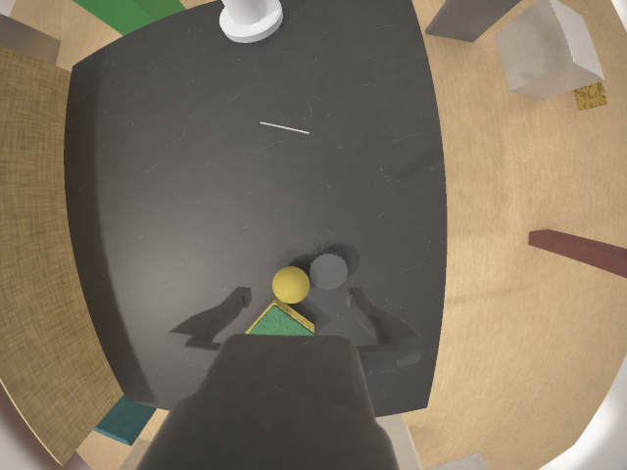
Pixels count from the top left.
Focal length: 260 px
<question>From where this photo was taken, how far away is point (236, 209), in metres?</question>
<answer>around 0.326 m</answer>
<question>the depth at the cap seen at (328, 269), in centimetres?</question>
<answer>around 31.6 cm</answer>
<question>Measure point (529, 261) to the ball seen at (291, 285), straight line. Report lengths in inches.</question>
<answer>around 67.9 in</answer>
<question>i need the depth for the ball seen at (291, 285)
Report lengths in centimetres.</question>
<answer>around 29.5 cm</answer>
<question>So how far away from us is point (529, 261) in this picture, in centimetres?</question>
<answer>around 127.0 cm</answer>
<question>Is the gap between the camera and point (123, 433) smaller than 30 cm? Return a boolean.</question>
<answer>false</answer>
